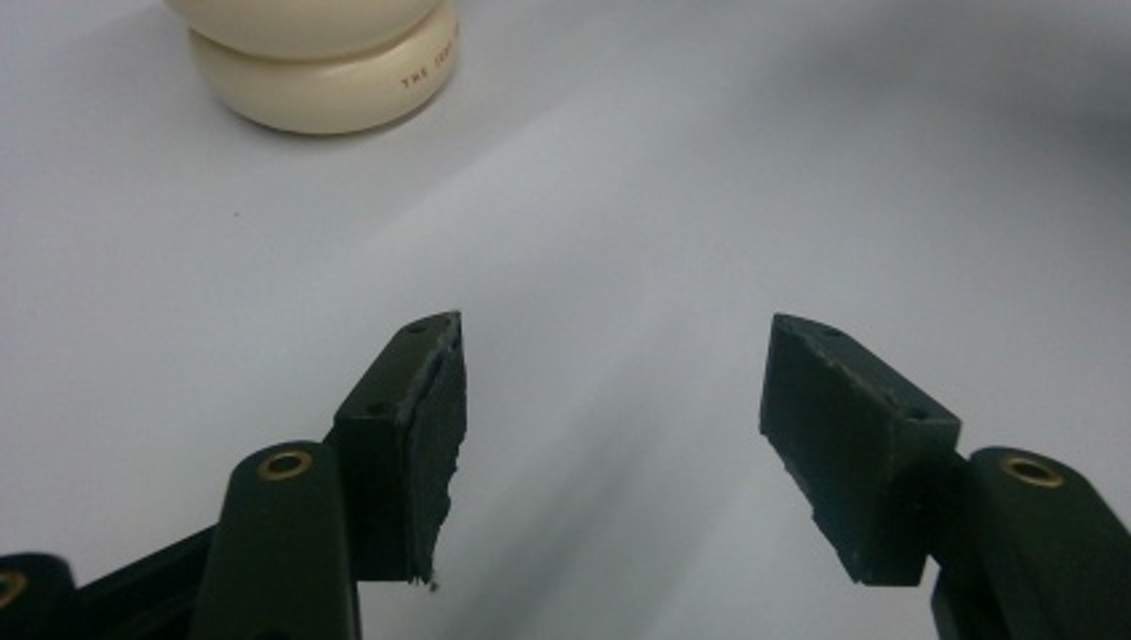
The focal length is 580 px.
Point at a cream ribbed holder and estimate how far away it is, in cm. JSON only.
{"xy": [316, 65], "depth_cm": 20.1}
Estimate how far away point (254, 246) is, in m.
0.201
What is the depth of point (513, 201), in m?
0.221
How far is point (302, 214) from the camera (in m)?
0.210
